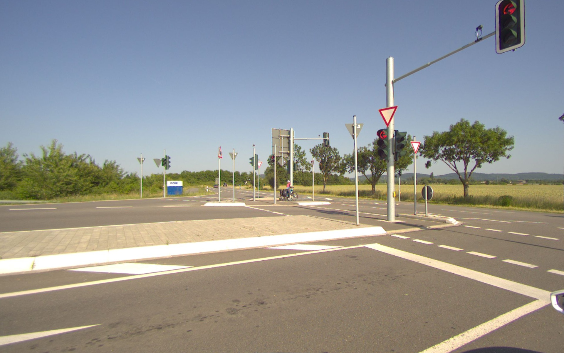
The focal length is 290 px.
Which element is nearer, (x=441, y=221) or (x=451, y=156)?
(x=441, y=221)

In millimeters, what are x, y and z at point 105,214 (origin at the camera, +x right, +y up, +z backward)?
(-6536, -1264, -10561)

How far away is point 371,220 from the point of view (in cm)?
1049

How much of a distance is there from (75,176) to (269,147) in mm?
22069

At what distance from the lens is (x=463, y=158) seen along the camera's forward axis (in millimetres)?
34610

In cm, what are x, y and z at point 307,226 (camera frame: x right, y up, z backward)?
(63, -126, -792)

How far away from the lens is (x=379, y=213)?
12.8 metres

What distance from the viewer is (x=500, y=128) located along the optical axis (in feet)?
107

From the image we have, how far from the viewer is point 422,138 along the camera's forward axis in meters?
35.2

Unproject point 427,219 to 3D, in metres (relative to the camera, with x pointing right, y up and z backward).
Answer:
(5.42, -1.48, -10.95)

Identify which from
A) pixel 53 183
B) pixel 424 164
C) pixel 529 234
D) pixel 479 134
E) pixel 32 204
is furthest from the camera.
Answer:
pixel 424 164

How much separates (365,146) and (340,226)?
41007mm

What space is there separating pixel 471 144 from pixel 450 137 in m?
2.27

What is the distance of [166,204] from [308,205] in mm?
7899

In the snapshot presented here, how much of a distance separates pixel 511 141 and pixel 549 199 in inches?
301

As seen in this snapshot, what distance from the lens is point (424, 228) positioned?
900 cm

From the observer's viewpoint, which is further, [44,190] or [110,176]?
[110,176]

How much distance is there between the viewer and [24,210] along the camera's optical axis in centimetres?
1085

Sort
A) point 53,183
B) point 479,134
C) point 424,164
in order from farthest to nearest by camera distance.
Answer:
point 424,164, point 479,134, point 53,183

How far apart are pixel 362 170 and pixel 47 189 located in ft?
136

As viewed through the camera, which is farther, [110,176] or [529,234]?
[110,176]

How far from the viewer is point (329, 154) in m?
59.4

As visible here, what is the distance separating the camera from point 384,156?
11017 millimetres
